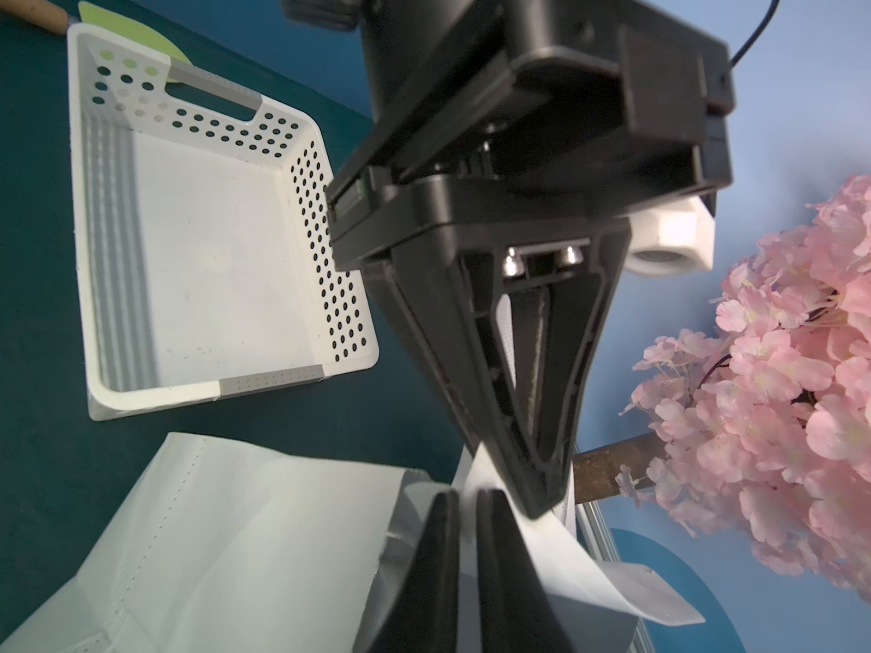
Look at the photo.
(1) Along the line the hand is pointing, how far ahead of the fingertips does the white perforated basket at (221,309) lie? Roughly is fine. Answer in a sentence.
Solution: In the pointing direction, the distance still to close between the jaws and the white perforated basket at (221,309) is 26 centimetres.
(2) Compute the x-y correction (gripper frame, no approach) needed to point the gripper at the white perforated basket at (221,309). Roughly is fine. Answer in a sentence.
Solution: To center the white perforated basket at (221,309) on the tool axis, the gripper moves 24 centimetres left and 7 centimetres down.
